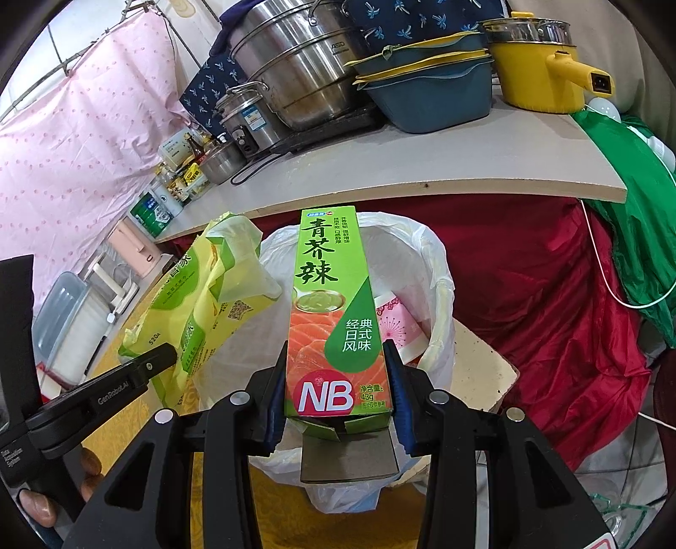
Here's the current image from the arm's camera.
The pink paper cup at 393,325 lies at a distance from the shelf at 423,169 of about 18.4 cm.
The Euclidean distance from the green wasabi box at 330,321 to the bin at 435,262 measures 10.3 cm.
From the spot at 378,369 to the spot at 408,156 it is 28.6 cm.
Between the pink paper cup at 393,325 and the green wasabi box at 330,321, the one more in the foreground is the green wasabi box.
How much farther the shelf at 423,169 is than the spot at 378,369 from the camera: 16.1 cm.
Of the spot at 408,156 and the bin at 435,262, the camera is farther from the spot at 408,156.
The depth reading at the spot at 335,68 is 37.4 cm.
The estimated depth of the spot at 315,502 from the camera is 16.6 cm.
